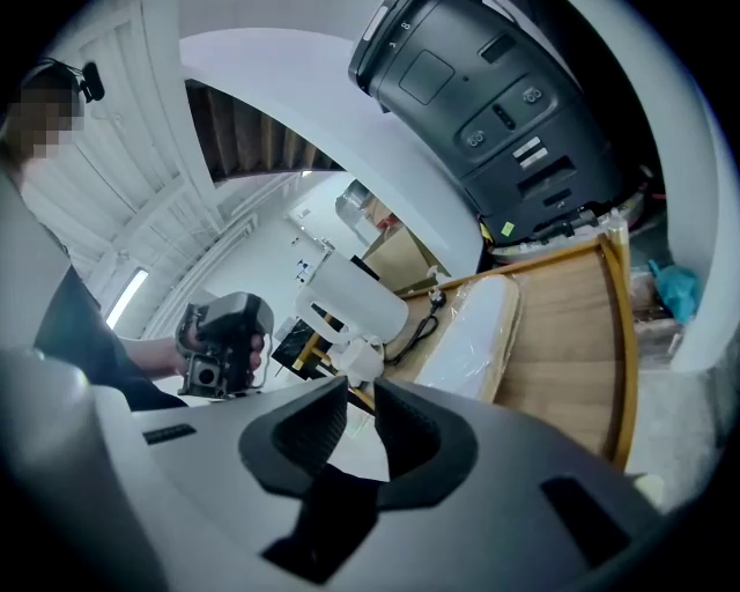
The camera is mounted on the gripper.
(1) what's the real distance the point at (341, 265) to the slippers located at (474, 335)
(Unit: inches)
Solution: 11.6 in or so.
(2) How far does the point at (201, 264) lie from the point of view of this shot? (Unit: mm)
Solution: The camera is 2020 mm from the point at (201, 264).
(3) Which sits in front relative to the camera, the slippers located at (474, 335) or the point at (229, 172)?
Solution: It's the slippers located at (474, 335).
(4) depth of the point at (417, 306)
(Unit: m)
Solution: Estimated at 0.426 m.
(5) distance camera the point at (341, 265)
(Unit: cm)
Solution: 38.8 cm from the camera.
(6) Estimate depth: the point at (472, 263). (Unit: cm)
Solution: 71.4 cm or so.
